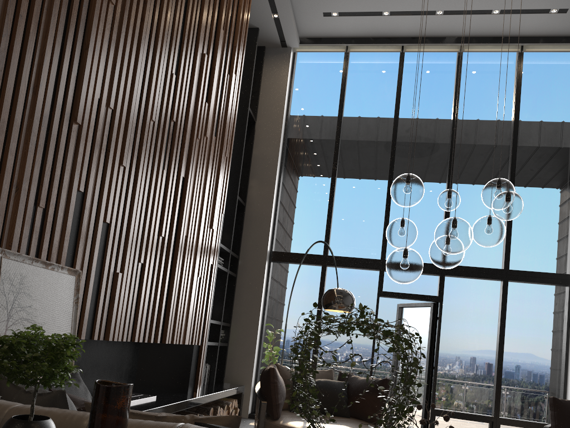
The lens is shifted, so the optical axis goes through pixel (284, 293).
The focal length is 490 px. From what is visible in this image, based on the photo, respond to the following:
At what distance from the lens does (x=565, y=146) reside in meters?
7.02

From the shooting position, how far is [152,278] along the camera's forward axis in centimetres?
430

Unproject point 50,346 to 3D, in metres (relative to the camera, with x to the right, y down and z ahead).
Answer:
(-0.71, 0.16, 1.47)

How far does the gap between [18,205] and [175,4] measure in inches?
104

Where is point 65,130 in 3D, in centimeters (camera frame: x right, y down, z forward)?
(-133, -98, 295)

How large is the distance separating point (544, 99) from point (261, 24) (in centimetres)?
430

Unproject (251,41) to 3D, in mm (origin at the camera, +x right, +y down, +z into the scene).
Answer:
(-494, -3750, 7262)

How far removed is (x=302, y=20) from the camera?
24.0 ft

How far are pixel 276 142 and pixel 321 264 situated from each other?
2.02 m

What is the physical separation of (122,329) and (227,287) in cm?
354

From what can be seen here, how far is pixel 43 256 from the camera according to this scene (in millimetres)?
2860

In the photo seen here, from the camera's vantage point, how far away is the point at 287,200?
25.1 ft

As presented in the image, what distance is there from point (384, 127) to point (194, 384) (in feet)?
15.9

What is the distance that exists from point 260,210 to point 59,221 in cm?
465

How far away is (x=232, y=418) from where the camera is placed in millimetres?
1910

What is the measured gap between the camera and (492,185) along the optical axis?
3.34 m

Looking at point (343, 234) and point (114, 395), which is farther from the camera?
point (343, 234)

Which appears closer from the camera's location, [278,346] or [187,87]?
[187,87]

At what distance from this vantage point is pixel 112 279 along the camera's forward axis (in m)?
3.63

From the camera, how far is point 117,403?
139 centimetres

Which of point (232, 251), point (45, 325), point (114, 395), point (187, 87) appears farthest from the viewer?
point (232, 251)

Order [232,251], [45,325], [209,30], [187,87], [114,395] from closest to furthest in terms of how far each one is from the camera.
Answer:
[114,395]
[45,325]
[187,87]
[209,30]
[232,251]

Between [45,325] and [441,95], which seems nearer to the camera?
[45,325]
